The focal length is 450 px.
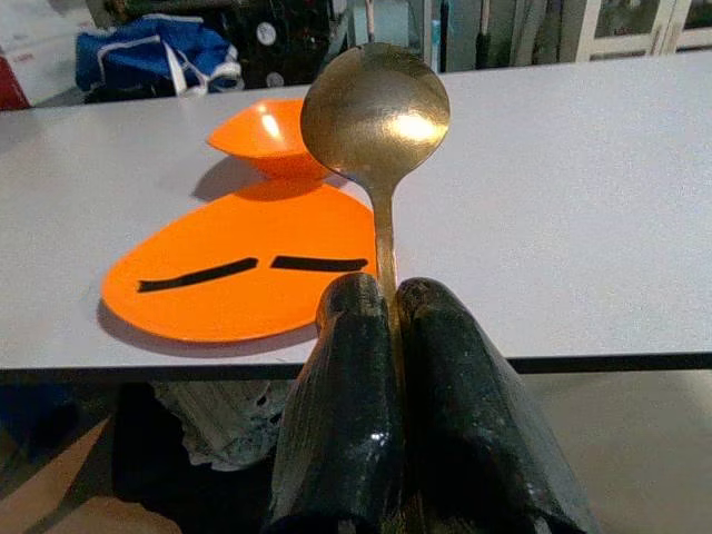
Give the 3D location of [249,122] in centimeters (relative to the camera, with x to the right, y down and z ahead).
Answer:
(-12.2, -16.1, 51.8)

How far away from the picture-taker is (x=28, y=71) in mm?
918

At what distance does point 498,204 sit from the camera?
1.298ft

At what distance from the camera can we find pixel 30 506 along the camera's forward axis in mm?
902

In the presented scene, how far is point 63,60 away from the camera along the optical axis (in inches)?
39.51

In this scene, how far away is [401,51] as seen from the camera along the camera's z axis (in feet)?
0.423

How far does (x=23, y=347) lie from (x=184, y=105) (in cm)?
62.2

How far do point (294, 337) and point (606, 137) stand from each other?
423mm

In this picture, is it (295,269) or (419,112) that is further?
(295,269)

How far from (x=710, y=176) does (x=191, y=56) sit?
0.912 metres

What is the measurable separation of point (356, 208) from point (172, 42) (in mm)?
734

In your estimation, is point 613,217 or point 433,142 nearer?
point 433,142

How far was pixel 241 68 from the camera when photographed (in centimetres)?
108.6

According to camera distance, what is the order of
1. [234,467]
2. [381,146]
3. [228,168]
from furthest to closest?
[234,467] → [228,168] → [381,146]

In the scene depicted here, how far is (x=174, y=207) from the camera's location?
1.482 ft

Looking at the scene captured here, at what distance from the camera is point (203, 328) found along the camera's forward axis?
288 millimetres

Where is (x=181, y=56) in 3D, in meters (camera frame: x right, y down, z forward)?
(-0.350, -0.415, 0.902)

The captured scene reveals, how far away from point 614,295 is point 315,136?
0.799 ft

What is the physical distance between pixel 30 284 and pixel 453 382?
16.02 inches

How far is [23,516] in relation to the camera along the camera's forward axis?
2.907ft

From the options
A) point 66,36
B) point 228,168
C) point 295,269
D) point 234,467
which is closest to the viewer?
point 295,269

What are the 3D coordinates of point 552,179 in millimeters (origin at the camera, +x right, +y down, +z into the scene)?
(185, -79, 424)

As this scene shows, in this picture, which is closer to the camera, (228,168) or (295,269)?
(295,269)
